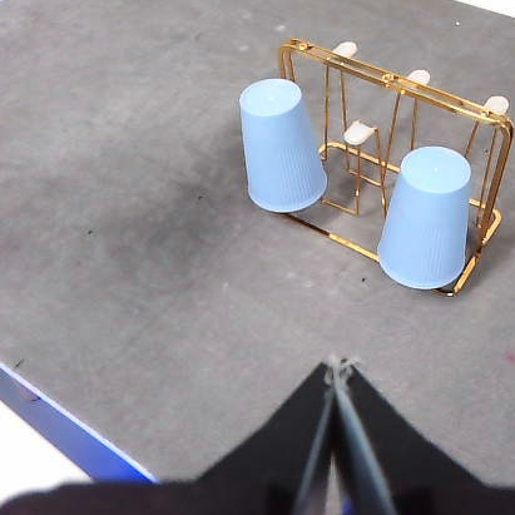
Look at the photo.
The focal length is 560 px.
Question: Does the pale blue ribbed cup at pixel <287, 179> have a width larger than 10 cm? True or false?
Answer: False.

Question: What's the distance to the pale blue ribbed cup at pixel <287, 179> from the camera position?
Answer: Approx. 53.4 cm.

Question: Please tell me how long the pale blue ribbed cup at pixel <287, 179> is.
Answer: Approx. 12.2 cm.

